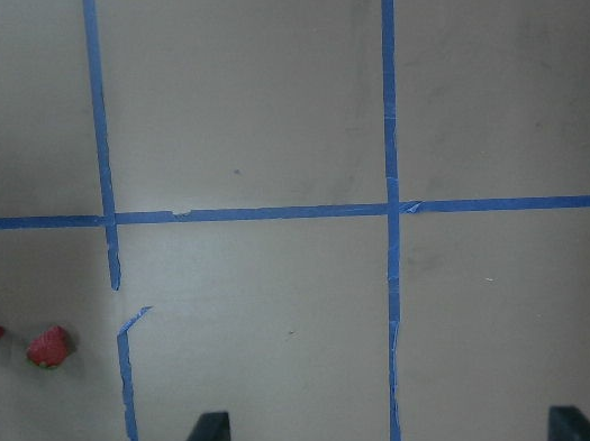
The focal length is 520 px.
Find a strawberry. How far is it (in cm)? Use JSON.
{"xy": [46, 352], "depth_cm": 44.1}
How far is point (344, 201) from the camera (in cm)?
44.7
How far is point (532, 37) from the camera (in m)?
0.426
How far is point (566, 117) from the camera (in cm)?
43.6
